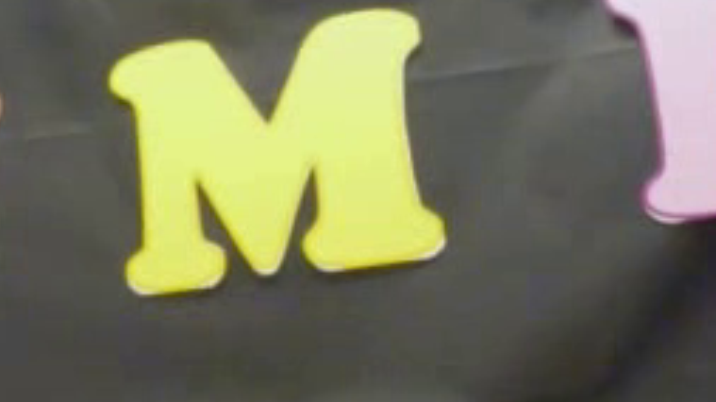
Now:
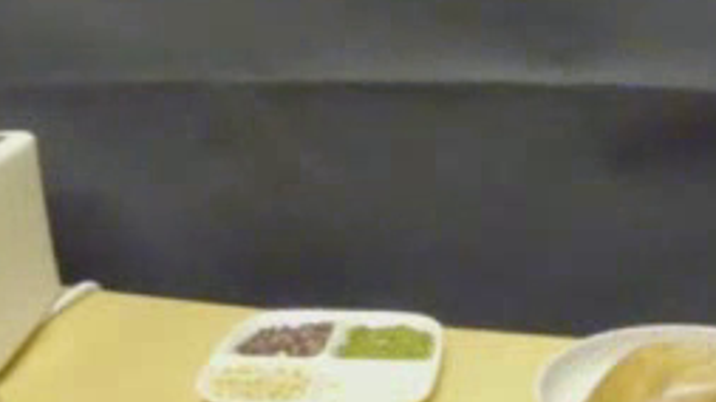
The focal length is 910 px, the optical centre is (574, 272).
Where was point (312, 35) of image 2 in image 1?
[91, 400]
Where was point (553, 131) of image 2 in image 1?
out of view
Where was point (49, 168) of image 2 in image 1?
out of view
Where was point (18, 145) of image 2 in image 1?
out of view
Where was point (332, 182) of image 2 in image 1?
out of view
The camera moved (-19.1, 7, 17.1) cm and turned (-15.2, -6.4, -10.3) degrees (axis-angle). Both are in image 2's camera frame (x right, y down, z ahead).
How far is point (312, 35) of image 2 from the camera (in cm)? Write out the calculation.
Match in image 1: (91, 400)
Lens distortion: too large to triangulate
Estimated depth: about 77.1 cm
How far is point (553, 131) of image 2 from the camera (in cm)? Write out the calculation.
Match in image 1: out of view, so can't triangulate
Estimated depth: about 80.2 cm
